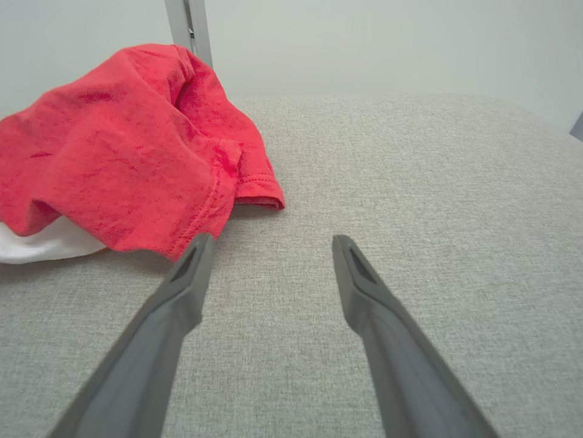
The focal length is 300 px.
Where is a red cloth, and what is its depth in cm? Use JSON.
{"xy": [131, 152], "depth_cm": 17.0}
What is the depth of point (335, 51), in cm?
65.3
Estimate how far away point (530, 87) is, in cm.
68.4
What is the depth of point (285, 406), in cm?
13.9
